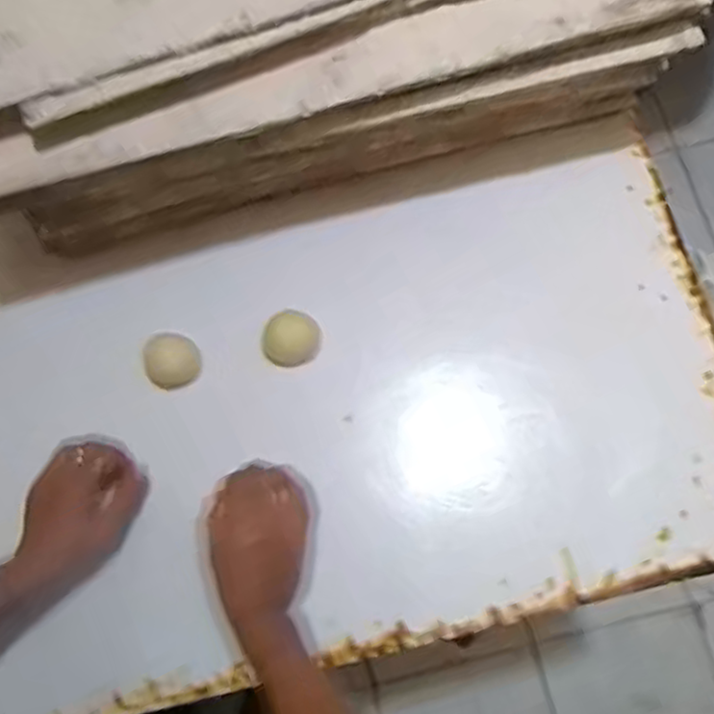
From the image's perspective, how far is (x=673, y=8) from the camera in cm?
54.2

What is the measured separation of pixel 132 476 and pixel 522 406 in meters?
0.335

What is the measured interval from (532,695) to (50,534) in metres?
1.109

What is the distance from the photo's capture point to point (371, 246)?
2.131ft

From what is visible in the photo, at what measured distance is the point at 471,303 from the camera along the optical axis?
647 millimetres

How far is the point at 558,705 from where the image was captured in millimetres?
1334

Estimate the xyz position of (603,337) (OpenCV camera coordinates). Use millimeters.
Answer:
(220, -18, 639)

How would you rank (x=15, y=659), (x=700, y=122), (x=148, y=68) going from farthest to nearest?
1. (x=700, y=122)
2. (x=15, y=659)
3. (x=148, y=68)

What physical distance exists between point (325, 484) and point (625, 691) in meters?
0.981

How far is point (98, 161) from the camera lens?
1.738 feet

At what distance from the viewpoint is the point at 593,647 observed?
4.412ft

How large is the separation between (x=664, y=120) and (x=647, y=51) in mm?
1089

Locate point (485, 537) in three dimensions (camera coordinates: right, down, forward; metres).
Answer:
(0.108, 0.151, 0.599)

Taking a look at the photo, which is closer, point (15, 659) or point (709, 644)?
point (15, 659)

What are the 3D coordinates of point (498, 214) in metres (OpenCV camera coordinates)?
(0.128, -0.129, 0.644)

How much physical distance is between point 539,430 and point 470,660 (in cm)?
81.6

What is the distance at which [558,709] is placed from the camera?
1329 millimetres

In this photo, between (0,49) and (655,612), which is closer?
(0,49)

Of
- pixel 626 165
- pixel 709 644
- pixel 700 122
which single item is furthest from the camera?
pixel 700 122

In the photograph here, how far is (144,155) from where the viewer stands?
531mm

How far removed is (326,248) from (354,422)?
0.159 meters

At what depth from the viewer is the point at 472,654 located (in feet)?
4.202

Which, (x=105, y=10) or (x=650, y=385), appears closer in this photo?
(x=105, y=10)
